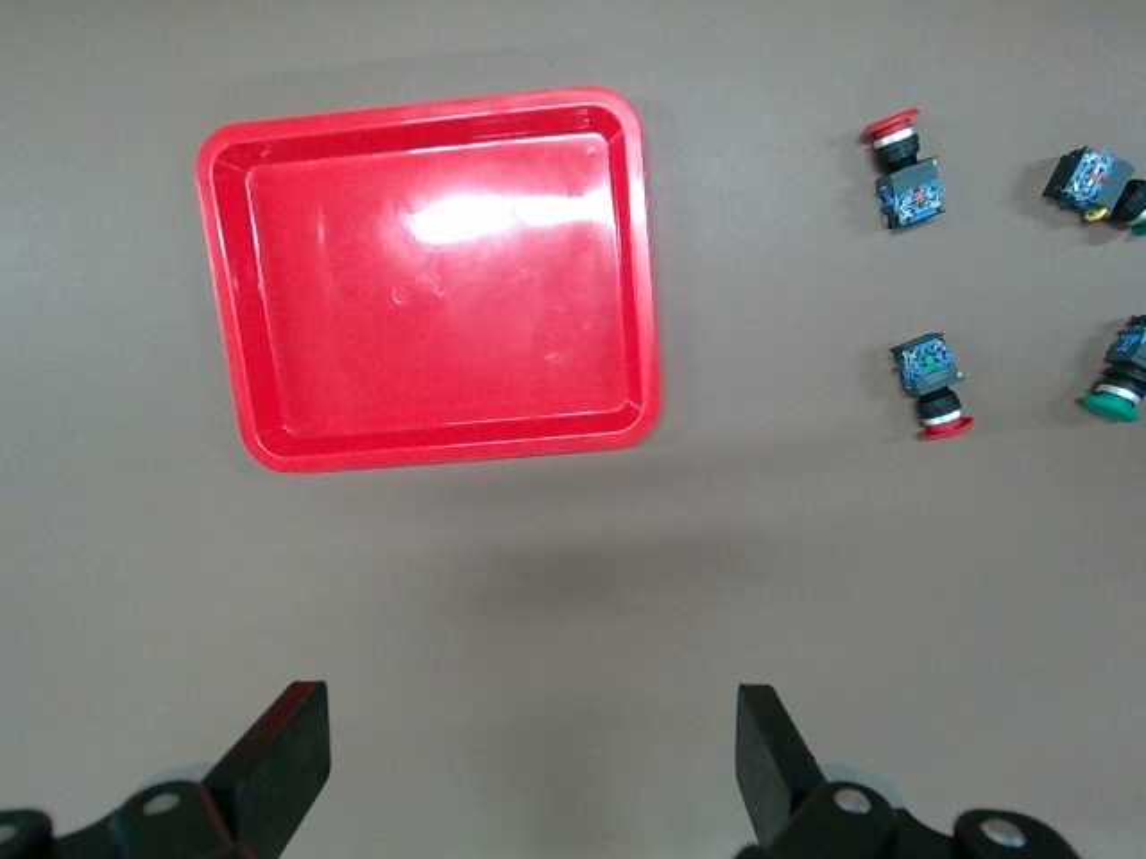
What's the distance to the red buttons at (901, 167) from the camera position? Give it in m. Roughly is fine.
0.50 m
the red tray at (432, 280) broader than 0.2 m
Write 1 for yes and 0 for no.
1
